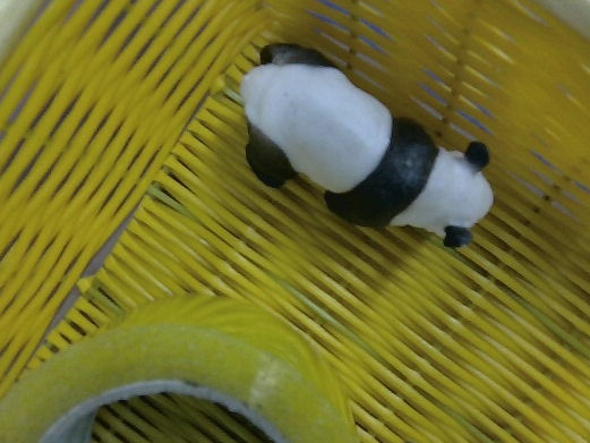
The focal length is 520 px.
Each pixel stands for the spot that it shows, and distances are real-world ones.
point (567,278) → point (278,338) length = 10.1 centimeters.
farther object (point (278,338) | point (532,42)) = Point (278,338).
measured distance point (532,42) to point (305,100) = 5.8 centimeters.
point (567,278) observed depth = 18.0 centimeters.
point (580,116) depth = 13.9 centimeters.
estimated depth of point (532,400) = 18.0 centimeters.
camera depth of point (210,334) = 13.7 centimeters.
